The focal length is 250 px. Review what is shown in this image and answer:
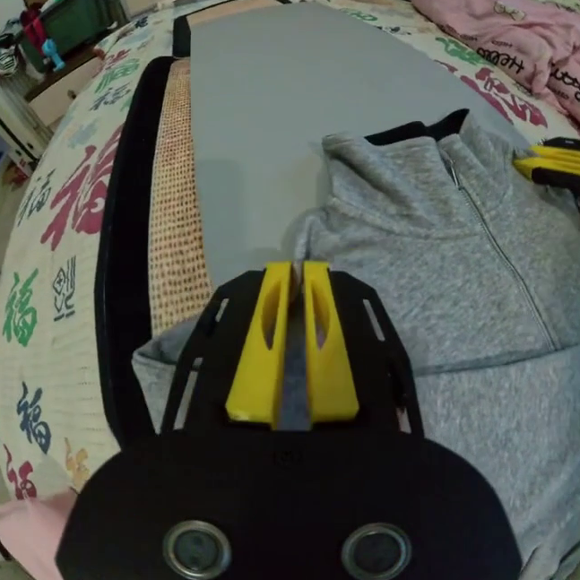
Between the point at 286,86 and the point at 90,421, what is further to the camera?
the point at 286,86

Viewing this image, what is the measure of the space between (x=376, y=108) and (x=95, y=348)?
0.447 meters

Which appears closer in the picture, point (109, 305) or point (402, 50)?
point (109, 305)

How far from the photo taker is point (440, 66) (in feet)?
1.112

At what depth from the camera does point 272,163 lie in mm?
258

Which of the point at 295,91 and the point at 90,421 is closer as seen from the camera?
the point at 90,421

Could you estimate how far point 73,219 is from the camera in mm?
273

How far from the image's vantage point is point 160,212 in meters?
0.258

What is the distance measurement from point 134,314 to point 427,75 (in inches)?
23.45

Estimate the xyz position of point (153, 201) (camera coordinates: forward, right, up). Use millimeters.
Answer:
(264, -165, 102)

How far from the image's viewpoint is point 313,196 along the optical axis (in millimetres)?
233

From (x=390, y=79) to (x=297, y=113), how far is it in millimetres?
203

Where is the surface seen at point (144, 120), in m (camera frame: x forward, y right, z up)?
(0.321, -0.249, 0.277)

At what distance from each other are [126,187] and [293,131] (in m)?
0.227

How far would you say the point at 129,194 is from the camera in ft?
0.866

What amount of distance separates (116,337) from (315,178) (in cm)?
25.1

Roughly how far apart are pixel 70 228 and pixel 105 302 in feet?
0.563

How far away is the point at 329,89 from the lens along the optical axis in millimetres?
307

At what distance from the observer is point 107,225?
0.241 metres

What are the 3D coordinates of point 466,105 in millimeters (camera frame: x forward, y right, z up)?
(280, 296, 295)

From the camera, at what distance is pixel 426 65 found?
13.27 inches
